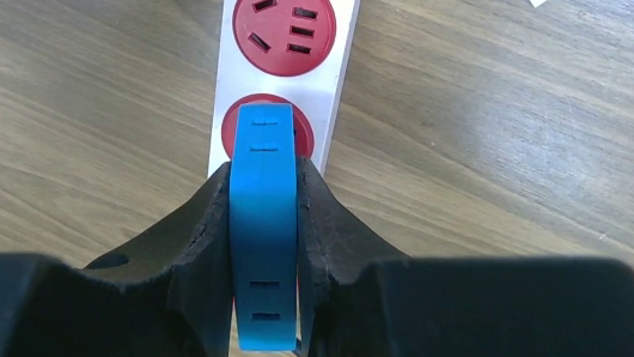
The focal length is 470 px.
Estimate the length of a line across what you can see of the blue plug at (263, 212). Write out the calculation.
Real size: about 6.9 cm
Endpoints: (263, 103), (263, 350)
Size in pixels = 350 - 103 = 247 px
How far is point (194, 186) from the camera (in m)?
0.24
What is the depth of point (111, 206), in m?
0.26
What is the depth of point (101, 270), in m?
0.07
